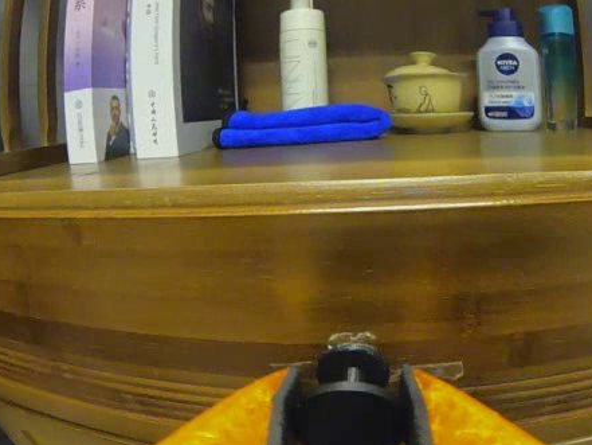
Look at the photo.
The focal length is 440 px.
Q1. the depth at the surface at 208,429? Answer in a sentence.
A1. The z-distance from the camera to the surface at 208,429 is 4.2 inches.

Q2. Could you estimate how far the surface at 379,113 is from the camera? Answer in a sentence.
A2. The depth of the surface at 379,113 is 13.2 inches.

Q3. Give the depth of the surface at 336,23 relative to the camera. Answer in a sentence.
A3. Seen from the camera, the surface at 336,23 lies at a depth of 17.8 inches.

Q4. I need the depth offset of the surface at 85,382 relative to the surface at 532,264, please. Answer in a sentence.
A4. The front-to-back separation from the surface at 532,264 back to the surface at 85,382 is 1.9 inches.

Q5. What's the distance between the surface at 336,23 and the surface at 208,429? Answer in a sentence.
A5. The surface at 208,429 lies at a distance from the surface at 336,23 of about 18.8 inches.

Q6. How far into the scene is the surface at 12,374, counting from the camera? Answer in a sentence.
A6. The surface at 12,374 is at a depth of 8.0 inches.

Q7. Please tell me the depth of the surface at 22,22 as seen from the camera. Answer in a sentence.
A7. Along the camera's viewing axis, the surface at 22,22 is 10.6 inches out.

